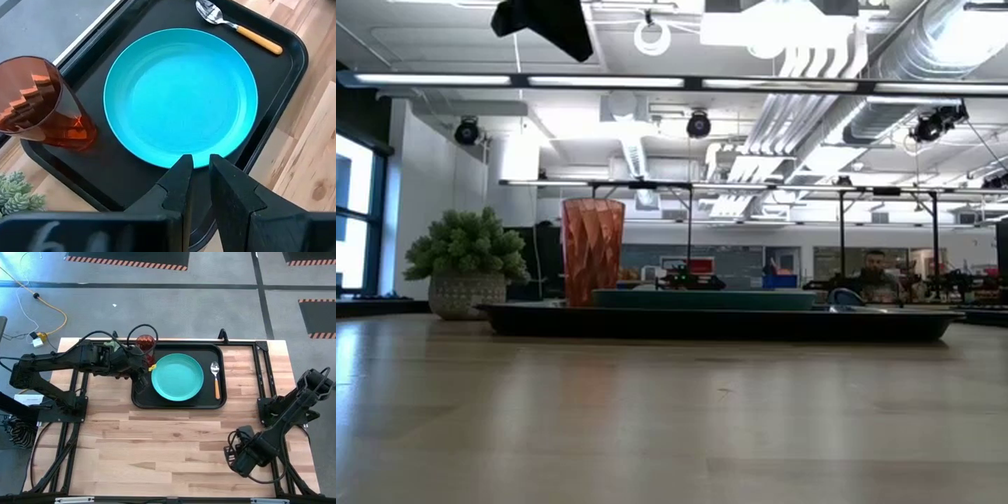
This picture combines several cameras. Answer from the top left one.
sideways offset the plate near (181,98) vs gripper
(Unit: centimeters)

Approximately 1.4 centimeters to the left.

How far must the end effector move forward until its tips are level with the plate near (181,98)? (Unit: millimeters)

Something like 305 millimeters.

